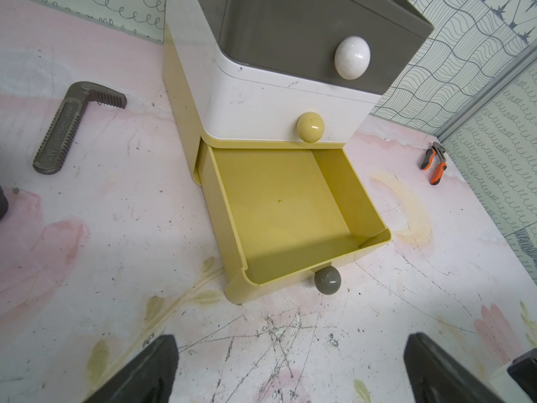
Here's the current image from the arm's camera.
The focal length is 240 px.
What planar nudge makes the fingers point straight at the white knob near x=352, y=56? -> Needs 4.8 cm right and 10.3 cm up to point at the white knob near x=352, y=56.
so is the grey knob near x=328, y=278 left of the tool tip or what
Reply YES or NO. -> NO.
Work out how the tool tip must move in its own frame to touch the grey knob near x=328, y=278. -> In the gripper's own frame, the offset from the fingertips to the grey knob near x=328, y=278 is 3.9 cm right, 8.4 cm down and 13.2 cm forward.
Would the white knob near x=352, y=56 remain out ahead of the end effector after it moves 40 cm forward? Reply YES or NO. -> NO.
